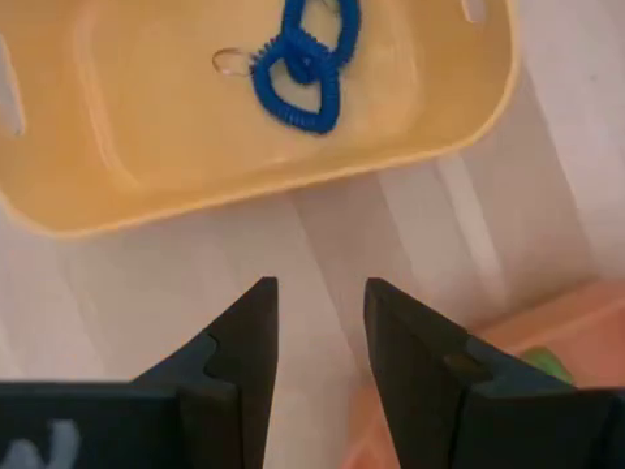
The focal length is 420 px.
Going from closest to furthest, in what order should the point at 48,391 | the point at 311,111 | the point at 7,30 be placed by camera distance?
the point at 48,391 < the point at 7,30 < the point at 311,111

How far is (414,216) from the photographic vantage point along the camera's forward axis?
0.790 ft

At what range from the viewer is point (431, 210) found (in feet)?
0.789

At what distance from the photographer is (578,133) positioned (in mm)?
238

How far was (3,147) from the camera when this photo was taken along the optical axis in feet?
0.532

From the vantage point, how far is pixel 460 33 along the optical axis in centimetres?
18.4

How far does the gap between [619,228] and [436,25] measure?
152 millimetres

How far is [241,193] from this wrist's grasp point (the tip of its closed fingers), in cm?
7.4

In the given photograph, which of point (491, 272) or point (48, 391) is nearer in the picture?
point (48, 391)

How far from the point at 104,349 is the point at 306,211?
0.481 ft

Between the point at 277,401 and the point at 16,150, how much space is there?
0.620 feet

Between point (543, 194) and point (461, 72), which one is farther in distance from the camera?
point (543, 194)

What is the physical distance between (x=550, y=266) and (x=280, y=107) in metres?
0.174

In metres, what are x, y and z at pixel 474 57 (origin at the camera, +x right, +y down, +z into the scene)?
(0.066, -0.072, 0.177)

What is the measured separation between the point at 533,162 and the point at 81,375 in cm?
29.0

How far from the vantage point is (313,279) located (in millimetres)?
243

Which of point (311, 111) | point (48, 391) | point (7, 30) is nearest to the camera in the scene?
point (48, 391)

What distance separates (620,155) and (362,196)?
0.464 feet

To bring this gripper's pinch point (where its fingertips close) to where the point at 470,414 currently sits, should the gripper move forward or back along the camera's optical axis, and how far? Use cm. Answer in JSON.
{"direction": "back", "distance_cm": 4.8}

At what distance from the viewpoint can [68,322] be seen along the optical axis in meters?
0.243

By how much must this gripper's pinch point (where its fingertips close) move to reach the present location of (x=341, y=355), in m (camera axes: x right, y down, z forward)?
(0.013, 0.051, 0.138)

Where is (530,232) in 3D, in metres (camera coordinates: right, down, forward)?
(0.121, -0.001, 0.242)

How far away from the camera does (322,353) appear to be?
247mm

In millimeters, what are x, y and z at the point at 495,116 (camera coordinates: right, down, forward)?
(67, -44, 160)

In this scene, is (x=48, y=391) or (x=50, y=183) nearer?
(x=48, y=391)

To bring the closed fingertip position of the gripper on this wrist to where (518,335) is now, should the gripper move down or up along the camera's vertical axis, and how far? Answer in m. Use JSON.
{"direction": "down", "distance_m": 0.030}

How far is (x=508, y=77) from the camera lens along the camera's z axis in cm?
15.7
